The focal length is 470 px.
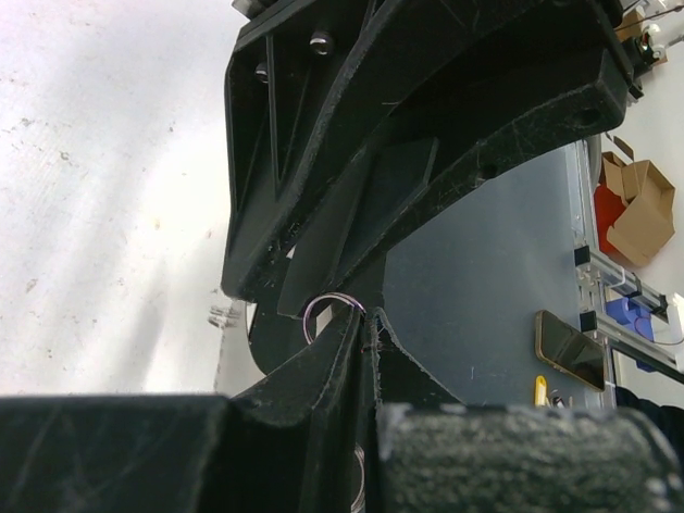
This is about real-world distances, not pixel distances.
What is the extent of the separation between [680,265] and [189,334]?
222.9 cm

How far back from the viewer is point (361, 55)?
0.11m

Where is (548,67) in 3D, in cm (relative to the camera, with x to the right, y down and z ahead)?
(5.7, -5.2, 12.6)

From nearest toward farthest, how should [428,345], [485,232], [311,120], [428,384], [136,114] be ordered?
[428,384], [311,120], [136,114], [428,345], [485,232]

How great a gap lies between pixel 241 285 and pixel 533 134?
9.6cm

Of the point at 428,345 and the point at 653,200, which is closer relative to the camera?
the point at 428,345

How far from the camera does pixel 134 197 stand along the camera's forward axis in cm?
39.0

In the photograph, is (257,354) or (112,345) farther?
(257,354)

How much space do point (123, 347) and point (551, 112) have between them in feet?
1.07

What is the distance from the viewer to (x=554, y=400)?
23.74 inches

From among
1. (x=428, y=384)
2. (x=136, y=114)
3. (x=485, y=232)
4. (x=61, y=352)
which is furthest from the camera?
(x=485, y=232)

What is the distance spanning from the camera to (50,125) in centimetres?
37.3

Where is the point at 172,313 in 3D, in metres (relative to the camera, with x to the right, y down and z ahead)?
(-0.131, 0.045, 0.376)

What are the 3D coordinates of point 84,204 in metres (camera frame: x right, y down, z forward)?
(-0.193, -0.039, 0.368)

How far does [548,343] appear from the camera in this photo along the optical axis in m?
0.63

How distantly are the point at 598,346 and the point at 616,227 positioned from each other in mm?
1495

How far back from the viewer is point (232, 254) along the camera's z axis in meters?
0.15

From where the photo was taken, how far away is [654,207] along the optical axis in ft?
6.31

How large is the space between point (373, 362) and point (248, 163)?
0.277 feet

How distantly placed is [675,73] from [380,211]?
2895 millimetres

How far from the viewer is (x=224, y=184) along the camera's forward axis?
0.44m

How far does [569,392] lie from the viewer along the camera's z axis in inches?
24.76
